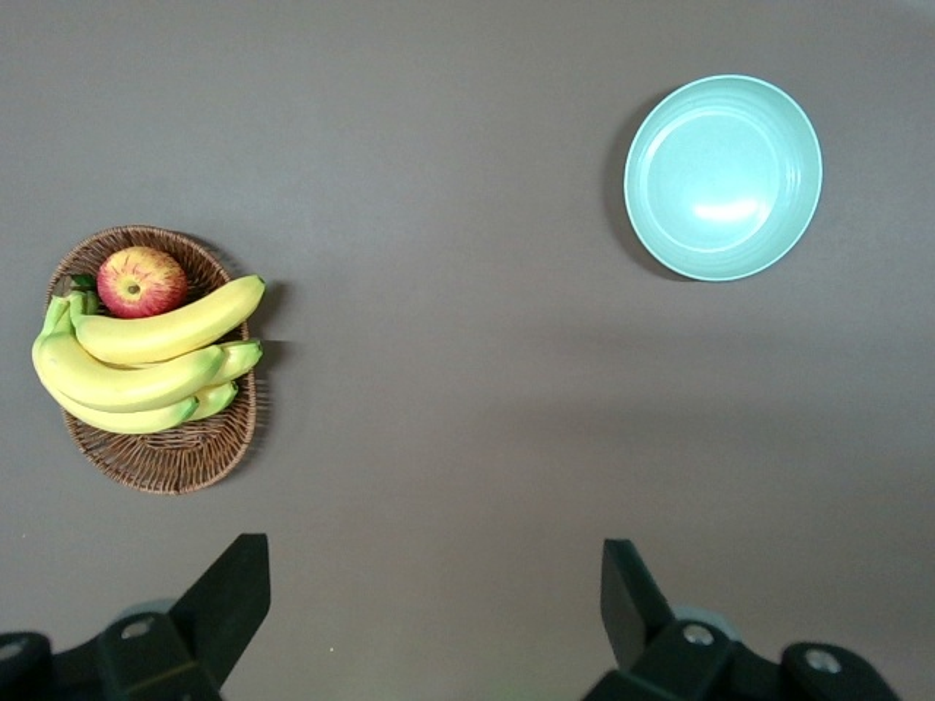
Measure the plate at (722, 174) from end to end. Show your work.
True span ≈ 19.6 cm
Endpoints: (650, 251), (796, 104)
Span in pixels = √((796 - 650)² + (251 - 104)²) = 207 px
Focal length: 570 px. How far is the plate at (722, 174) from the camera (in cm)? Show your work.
Depth = focal length · true span / span in pixels = 570 · 19.6 / 207 = 54.0 cm
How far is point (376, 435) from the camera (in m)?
0.62
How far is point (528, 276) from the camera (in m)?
0.60
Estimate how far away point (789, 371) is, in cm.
61.6
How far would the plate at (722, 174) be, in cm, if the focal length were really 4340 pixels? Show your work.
Depth = focal length · true span / span in pixels = 4340 · 19.6 / 207 = 410.9 cm
